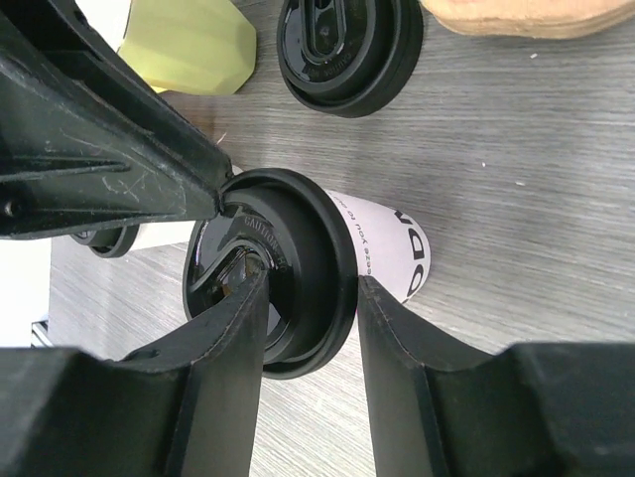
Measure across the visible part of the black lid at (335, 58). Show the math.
Actual size ≈ 8.4 cm
Opposite edges: (279, 58), (417, 58)
Size in the image = 417 − 279 = 138 px
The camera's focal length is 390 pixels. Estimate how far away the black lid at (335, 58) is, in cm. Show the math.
Distance from the camera = focal length × actual size ÷ size in the image = 390 × 8.4 ÷ 138 = 23.7 cm
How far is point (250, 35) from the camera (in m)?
0.306
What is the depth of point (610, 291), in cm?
18.0
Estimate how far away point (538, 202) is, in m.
0.197
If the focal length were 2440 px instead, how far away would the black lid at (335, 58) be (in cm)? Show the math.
Distance from the camera = focal length × actual size ÷ size in the image = 2440 × 8.4 ÷ 138 = 148.5 cm
